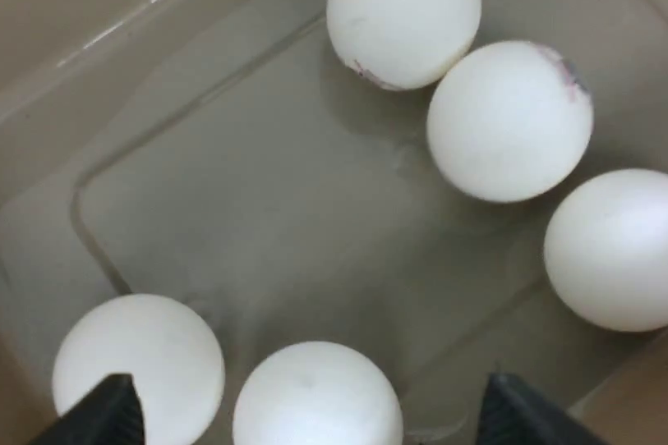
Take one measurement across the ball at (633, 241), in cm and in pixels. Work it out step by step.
Real size ~ 3.8 cm
Endpoints: (633, 169), (633, 331)
Size in pixels = 331 - 169 = 162 px
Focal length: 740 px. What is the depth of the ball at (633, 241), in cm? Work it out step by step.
Depth = focal length * real size / size in pixels = 740 * 3.8 / 162 = 17.4 cm
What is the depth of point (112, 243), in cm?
19.8
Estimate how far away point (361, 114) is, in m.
0.207
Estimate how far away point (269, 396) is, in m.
0.159
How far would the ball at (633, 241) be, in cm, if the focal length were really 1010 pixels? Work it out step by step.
Depth = focal length * real size / size in pixels = 1010 * 3.8 / 162 = 23.7 cm
